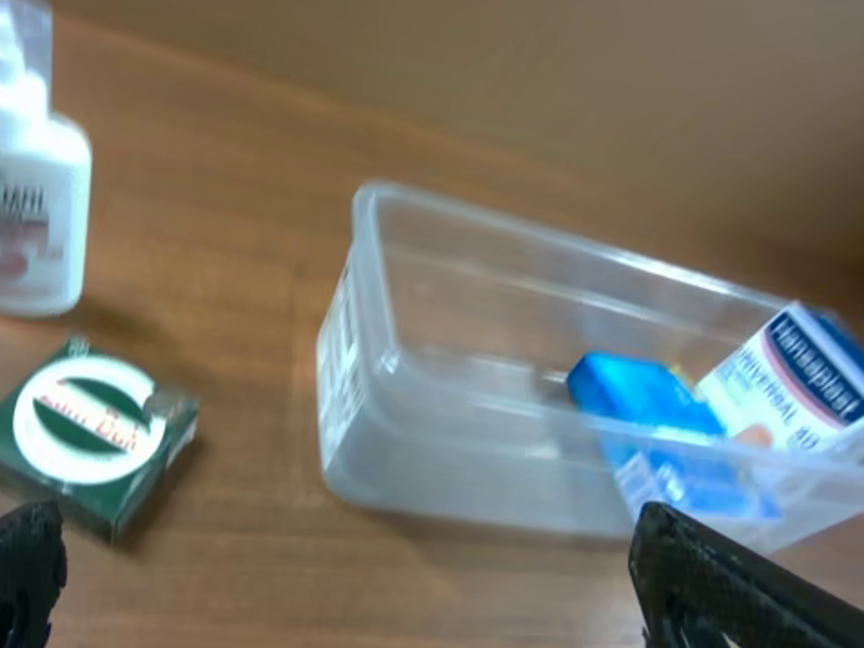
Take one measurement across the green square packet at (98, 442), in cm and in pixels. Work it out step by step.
True span ≈ 6.6 cm
Opposite edges: (9, 394), (160, 475)
Span in pixels = √((160 − 9)² + (475 − 394)²) = 171 px
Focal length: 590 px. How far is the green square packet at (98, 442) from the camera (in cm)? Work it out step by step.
Depth = focal length × true span / span in pixels = 590 × 6.6 / 171 = 22.8 cm
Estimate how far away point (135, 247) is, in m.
0.35
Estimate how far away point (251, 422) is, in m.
0.29
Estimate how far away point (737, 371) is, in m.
0.36
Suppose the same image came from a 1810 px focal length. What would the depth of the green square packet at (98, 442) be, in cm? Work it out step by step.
Depth = focal length × true span / span in pixels = 1810 × 6.6 / 171 = 69.9 cm
